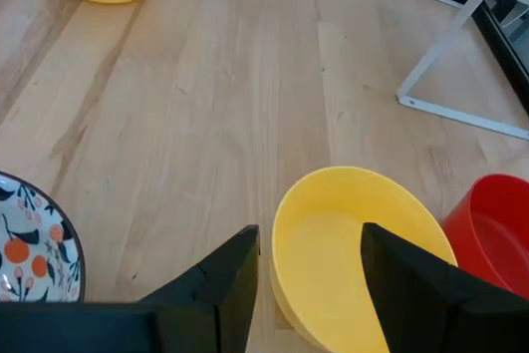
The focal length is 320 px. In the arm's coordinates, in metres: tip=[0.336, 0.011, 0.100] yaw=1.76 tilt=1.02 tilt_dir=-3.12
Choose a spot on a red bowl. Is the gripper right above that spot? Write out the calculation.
Red bowl: at (521, 243)
Where the gripper would land: (247, 312)
Error right in the image ≈ 0.242 m
Error up in the image ≈ 0.074 m
Image right, in the arm's axes = (cos(yaw), sin(yaw)) = (cos(1.76), sin(1.76)) = (-0.188, 0.982)
Image up, in the arm's axes = (-sin(yaw), cos(yaw)) = (-0.982, -0.188)
Move = error right · image right + error up · image up = 0.242 · (-0.188, 0.982) + 0.074 · (-0.982, -0.188) = (-0.118, 0.224) m
Goal = tip + move = (0.336, 0.011) + (-0.118, 0.224) = (0.218, 0.235) m
Length of the move = √((-0.118)² + 0.224²) = 0.253 m
Lined up (within 0.02 m)? 0.253 ≥ 0.02, so no
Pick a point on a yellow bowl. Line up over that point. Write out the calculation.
Yellow bowl: at (342, 197)
Where the gripper would land: (247, 312)
Error right in the image ≈ 0.059 m
Error up in the image ≈ 0.075 m
Image right, in the arm's axes = (cos(yaw), sin(yaw)) = (cos(1.76), sin(1.76)) = (-0.188, 0.982)
Image up, in the arm's axes = (-sin(yaw), cos(yaw)) = (-0.982, -0.188)
Move = error right · image right + error up · image up = 0.059 · (-0.188, 0.982) + 0.075 · (-0.982, -0.188) = (-0.085, 0.044) m
Goal = tip + move = (0.336, 0.011) + (-0.085, 0.044) = (0.251, 0.055) m
Length of the move = √((-0.085)² + 0.044²) = 0.096 m
Lined up before moving (within 0.02 m)? 0.096 ≥ 0.02, so no
